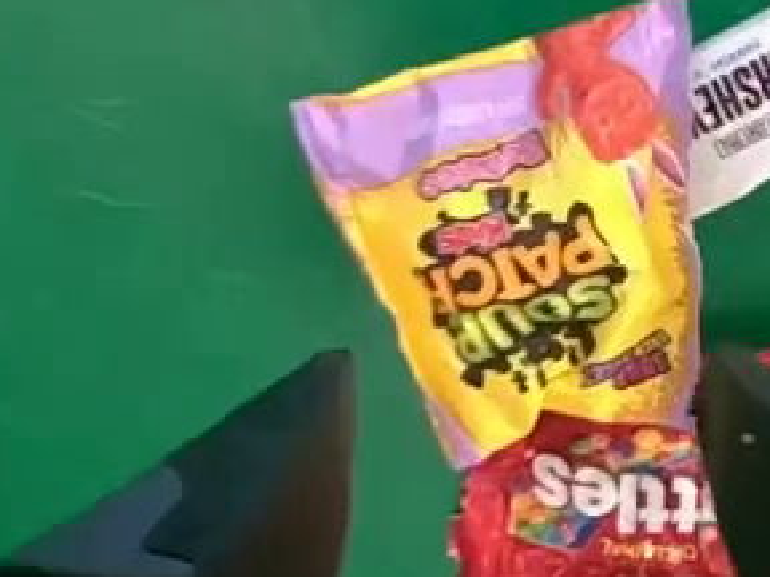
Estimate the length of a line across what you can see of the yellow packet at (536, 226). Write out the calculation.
True size: about 7.3 cm
Endpoints: (485, 52), (592, 417)
Size in pixels = sqrt((592 - 485)^2 + (417 - 52)^2) = 380 px
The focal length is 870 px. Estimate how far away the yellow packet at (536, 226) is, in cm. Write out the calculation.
Distance = focal length * true size / size in pixels = 870 * 7.3 / 380 = 16.7 cm
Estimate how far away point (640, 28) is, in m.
0.16
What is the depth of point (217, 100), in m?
0.18
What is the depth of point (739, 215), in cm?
17.9
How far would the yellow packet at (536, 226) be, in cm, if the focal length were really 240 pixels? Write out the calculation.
Distance = focal length * true size / size in pixels = 240 * 7.3 / 380 = 4.6 cm
